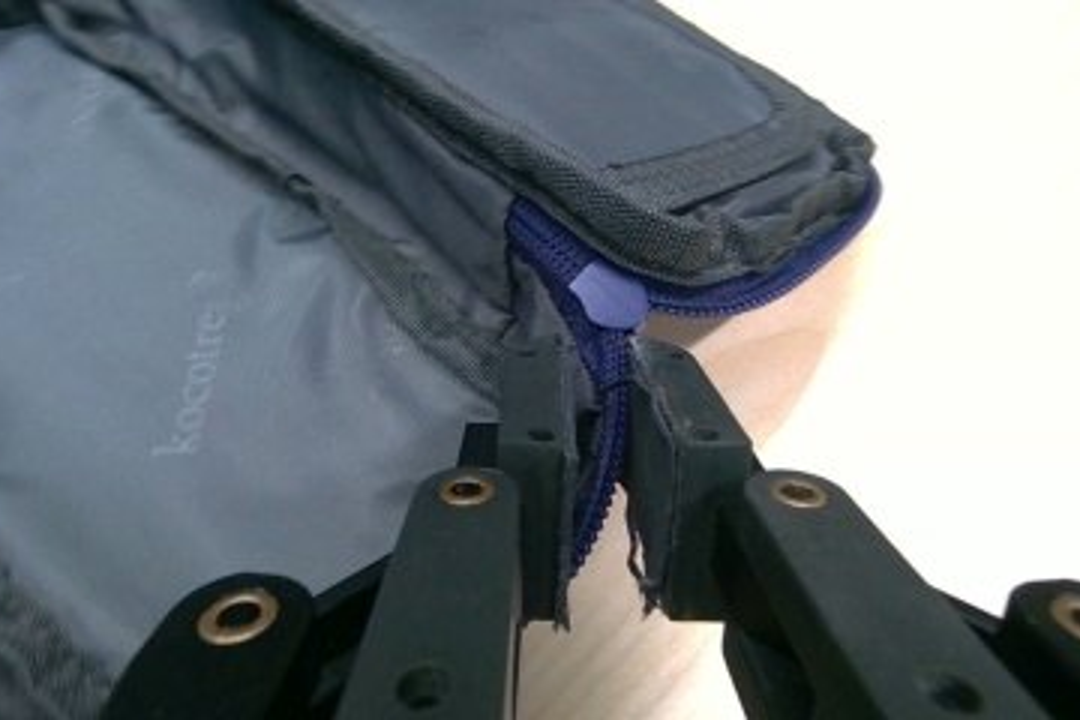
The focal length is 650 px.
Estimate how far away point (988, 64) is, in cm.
20.0
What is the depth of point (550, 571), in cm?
8.0
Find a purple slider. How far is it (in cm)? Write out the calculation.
Location: (610, 295)
Edges: (570, 279), (645, 316)
Apparent size = sqrt((645 - 570)^2 + (316 - 279)^2) = 84 px
True size ≈ 1.4 cm
Depth = focal length * true size / apparent size = 650 * 1.4 / 84 = 10.8 cm
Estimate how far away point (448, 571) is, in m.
0.060
